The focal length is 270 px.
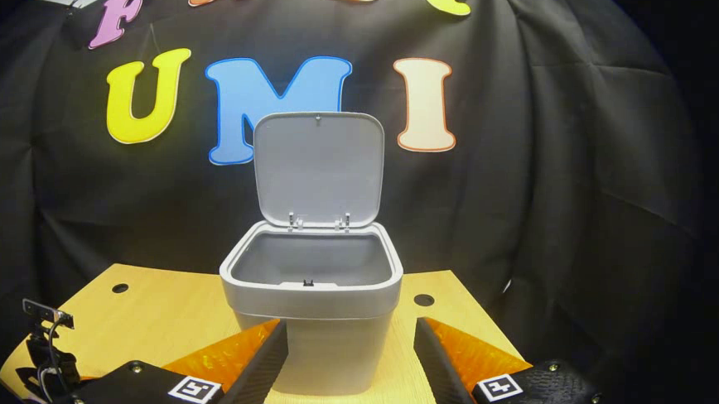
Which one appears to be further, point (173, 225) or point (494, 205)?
point (494, 205)

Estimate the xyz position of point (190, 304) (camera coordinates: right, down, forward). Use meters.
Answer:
(-0.414, 0.279, 0.510)

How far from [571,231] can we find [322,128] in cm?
77.2

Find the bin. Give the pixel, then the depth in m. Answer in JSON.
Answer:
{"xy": [326, 355], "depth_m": 0.276}

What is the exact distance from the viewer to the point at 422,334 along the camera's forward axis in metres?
0.12

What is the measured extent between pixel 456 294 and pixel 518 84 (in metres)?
0.81

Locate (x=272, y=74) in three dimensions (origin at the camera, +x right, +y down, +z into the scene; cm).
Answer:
(-21.6, -36.5, 57.0)

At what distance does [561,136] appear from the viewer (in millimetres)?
628

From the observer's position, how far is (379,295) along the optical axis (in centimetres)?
25.4

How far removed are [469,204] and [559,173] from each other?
32.7 centimetres

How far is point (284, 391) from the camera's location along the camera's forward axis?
31.6 cm

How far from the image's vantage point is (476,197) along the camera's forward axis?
78.7 centimetres

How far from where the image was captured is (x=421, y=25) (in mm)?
616

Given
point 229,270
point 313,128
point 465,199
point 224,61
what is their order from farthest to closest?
point 465,199
point 224,61
point 313,128
point 229,270

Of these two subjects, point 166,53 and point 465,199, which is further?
point 465,199

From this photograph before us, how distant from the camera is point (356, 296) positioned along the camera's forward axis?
0.815ft

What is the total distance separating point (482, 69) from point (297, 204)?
2.461ft

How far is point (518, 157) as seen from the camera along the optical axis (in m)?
0.76
